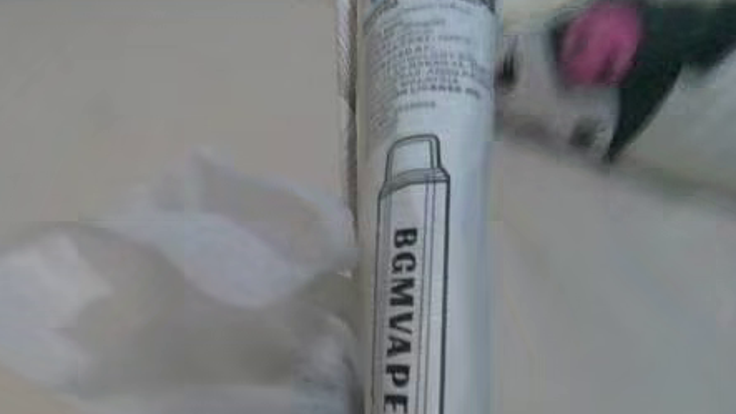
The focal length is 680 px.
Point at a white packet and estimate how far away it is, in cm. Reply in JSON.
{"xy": [427, 202], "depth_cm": 7.8}
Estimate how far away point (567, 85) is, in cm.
38.6
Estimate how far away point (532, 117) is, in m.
0.42
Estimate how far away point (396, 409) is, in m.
0.07
